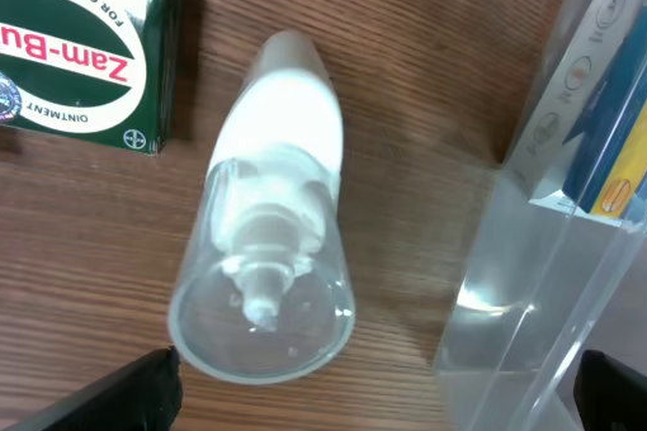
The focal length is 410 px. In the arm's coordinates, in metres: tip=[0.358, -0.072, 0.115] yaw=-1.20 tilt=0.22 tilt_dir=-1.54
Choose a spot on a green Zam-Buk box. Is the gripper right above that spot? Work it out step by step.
Green Zam-Buk box: pixel (76, 52)
Spot straight below the gripper: (325, 164)
Offset right in the image ≈ -0.084 m
Offset up in the image ≈ 0.057 m
Image right, in the arm's axes = (cos(yaw), sin(yaw)) = (cos(-1.20), sin(-1.20)) = (0.362, -0.932)
Image up, in the arm's axes = (-sin(yaw), cos(yaw)) = (0.932, 0.362)
Move = offset right × image right + offset up × image up = -0.084 × (0.362, -0.932) + 0.057 × (0.932, 0.362) = (0.023, 0.099) m
Target = tip + move = (0.358, -0.072) + (0.023, 0.099) = (0.381, 0.027) m
Length of the move = √(0.023² + 0.099²) = 0.102 m
Lined up (within 0.02 m)? 0.102 ≥ 0.02, so no
